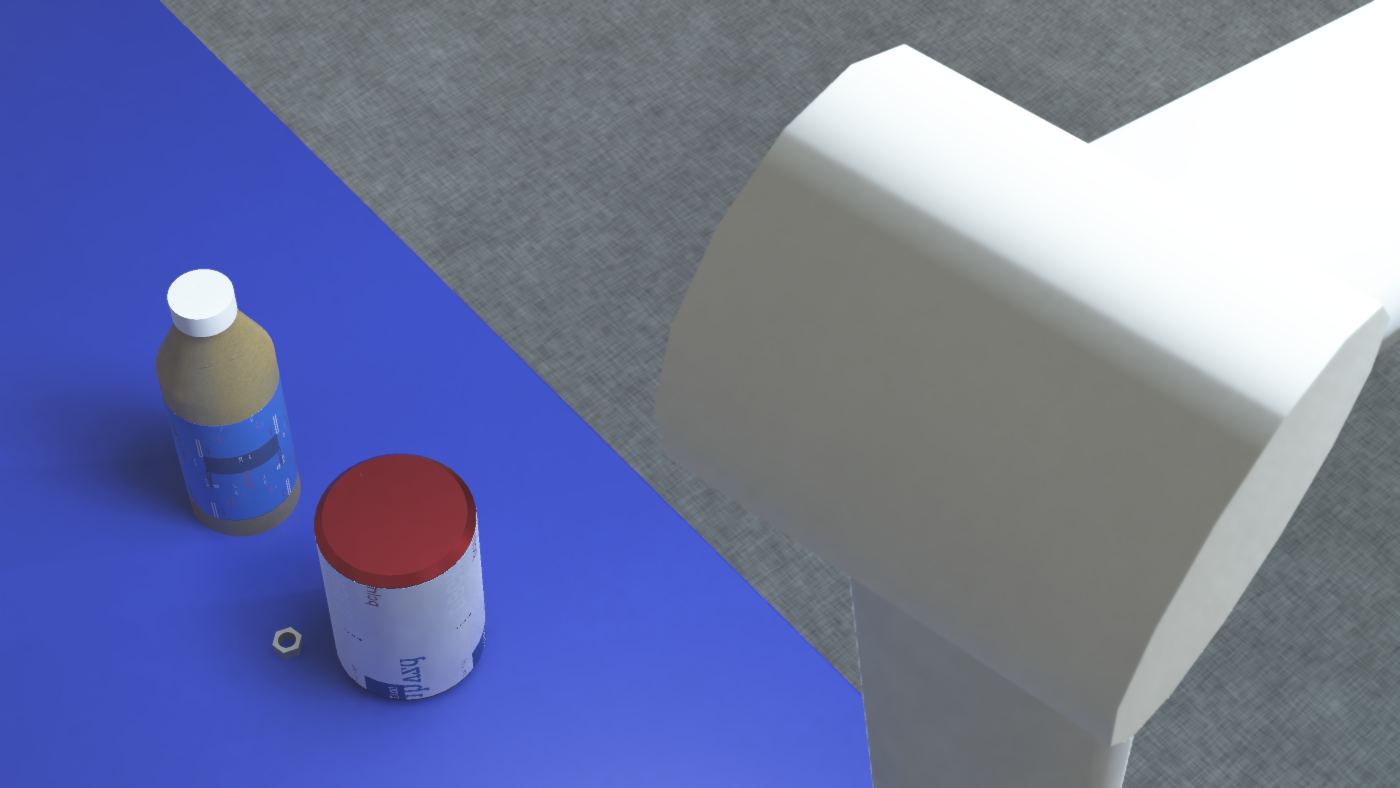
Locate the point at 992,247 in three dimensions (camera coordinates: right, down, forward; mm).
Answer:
(51, -25, 380)

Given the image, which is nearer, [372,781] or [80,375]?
[372,781]

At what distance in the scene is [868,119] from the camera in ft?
1.304

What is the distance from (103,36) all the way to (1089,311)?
1.072 meters

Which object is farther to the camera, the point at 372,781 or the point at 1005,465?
the point at 372,781

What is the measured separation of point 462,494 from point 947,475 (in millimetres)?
646

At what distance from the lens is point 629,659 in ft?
3.553

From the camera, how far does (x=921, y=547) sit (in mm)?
389

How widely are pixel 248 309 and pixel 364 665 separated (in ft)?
0.846

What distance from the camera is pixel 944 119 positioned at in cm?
39.8

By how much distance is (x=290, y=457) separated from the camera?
3.621 ft

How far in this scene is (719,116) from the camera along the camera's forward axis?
255.7 cm

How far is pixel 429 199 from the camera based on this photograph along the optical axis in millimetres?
2463

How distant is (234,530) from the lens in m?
1.114

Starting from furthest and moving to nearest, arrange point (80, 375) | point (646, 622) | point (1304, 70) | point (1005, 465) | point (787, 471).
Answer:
point (80, 375) → point (646, 622) → point (1304, 70) → point (787, 471) → point (1005, 465)

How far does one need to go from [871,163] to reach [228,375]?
0.683 metres

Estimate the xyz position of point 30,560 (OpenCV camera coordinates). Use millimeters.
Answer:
(-338, 84, 1105)
